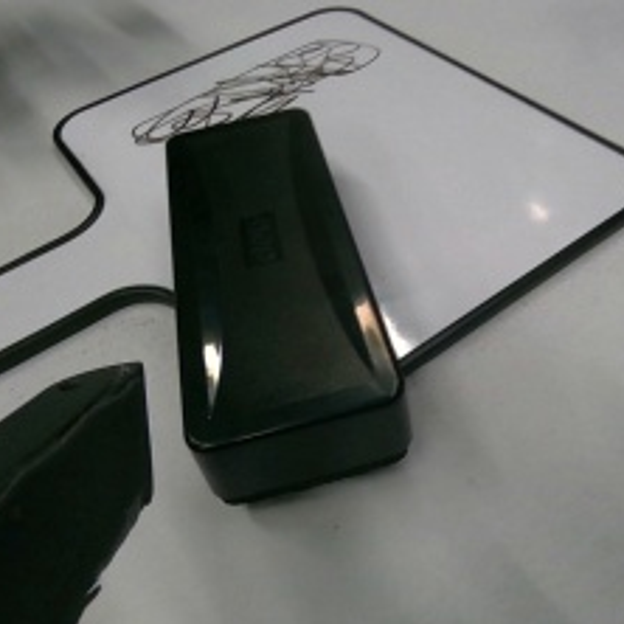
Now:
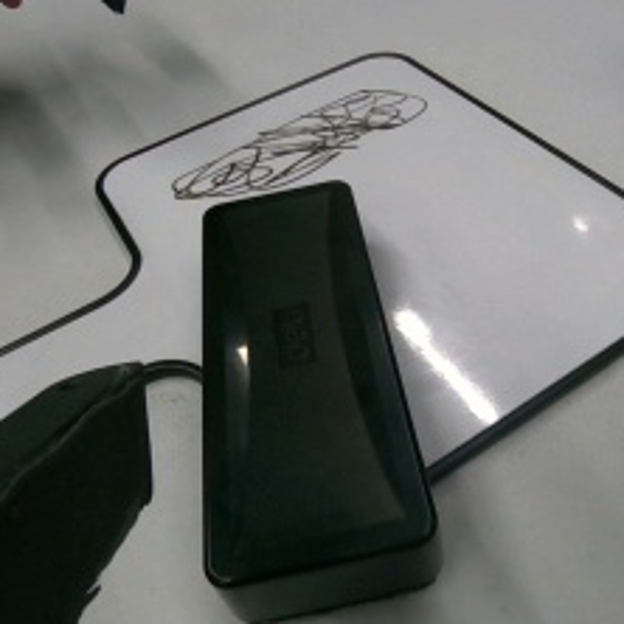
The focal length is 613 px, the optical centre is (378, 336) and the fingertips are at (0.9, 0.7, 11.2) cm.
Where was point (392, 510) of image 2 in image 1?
[362, 376]
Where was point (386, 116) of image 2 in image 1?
[340, 63]
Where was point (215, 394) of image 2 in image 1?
[187, 297]
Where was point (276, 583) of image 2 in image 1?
[253, 446]
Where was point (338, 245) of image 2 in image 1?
[300, 164]
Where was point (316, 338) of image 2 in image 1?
[283, 241]
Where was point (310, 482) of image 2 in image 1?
[283, 359]
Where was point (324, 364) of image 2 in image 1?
[291, 262]
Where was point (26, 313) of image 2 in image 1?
out of view
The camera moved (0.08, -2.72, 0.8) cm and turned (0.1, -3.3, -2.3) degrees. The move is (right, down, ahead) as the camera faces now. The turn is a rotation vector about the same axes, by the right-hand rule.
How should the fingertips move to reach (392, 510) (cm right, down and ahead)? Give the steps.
Match in image 1: (362, 376)
Lens distortion: small
With the camera's turn undone = (362, 376) rotated by (-0.1, 3.3, 2.3) degrees = (396, 377)
Shift in y = 377 - 510 = -133 px
Pixels from centre = 377 - 336 = 41 px
Depth = (focal length × move down - pixels from centre × move ahead) / shift = (613 × (-2.72) - 41 × 0.8) / (-133) = (-1667.36 - 32.8) / (-133) = -1700.16 / (-133) = 12.8 cm
Right of the camera = (x - centre x) × depth / focal length = (392 - 378) × 12.8 / 613 = 0.3 cm
Down from the camera = (y - centre y) × depth / focal length = (510 - 336) × 12.8 / 613 = 3.6 cm
Offset = (right, down, depth) - fingertips = (0.3, 3.6, 12.8) - (0.9, 0.7, 11.2) = (-0.6, 2.9, 1.6) cm
Is that point where the fingertips would close? no
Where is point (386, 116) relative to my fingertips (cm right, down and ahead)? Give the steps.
Match in image 1: (340, 63)
Lens distortion: small
With the camera's turn undone = (340, 63) rotated by (-0.1, 3.3, 2.3) degrees = (386, 64)
Shift in y = 64 - 116 = -52 px
Pixels from centre = 64 - 336 = -272 px
Depth = (focal length × move down - pixels from centre × move ahead) / shift = (613 × (-2.72) - (-272) × 0.8) / (-52) = (-1667.36 - (-217.6)) / (-52) = -1449.76 / (-52) = 27.9 cm
Right of the camera = (x - centre x) × depth / focal length = (386 - 378) × 27.9 / 613 = 0.4 cm
Down from the camera = (y - centre y) × depth / focal length = (116 - 336) × 27.9 / 613 = -10.0 cm
Offset = (right, down, depth) - fingertips = (0.4, -10.0, 27.9) - (0.9, 0.7, 11.2) = (-0.5, -10.7, 16.7) cm
Is that point where the fingertips would close? no
